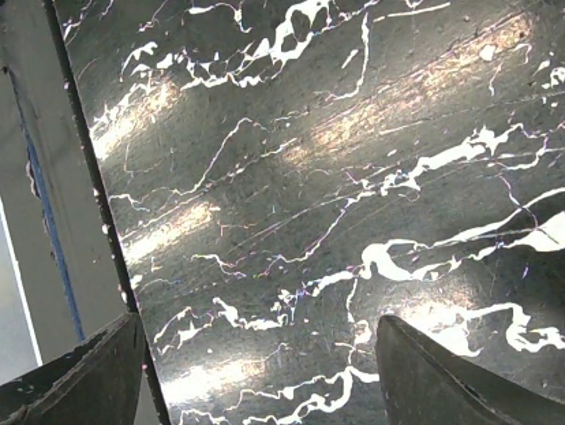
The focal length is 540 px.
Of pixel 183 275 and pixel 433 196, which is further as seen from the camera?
pixel 183 275

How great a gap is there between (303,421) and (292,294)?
0.228ft

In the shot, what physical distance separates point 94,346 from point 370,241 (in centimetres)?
17.1

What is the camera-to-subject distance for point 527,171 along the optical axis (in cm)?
22.2

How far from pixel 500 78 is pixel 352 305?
12.1cm

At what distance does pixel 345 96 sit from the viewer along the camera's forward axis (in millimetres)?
269

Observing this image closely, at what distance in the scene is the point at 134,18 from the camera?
0.356m

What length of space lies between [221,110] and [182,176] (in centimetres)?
4.9

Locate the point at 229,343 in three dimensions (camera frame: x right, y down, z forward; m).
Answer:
(-0.031, 0.078, 0.311)

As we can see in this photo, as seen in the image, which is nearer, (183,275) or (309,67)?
(309,67)

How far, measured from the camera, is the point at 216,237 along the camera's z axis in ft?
1.041

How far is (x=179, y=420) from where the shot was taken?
1.104 ft

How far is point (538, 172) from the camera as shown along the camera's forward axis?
0.720ft

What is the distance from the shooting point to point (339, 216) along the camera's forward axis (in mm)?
271

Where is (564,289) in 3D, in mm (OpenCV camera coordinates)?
(112, 30, 213)

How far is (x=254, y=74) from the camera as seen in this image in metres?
0.301

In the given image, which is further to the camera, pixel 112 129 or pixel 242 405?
pixel 112 129

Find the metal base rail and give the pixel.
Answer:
(48, 129)
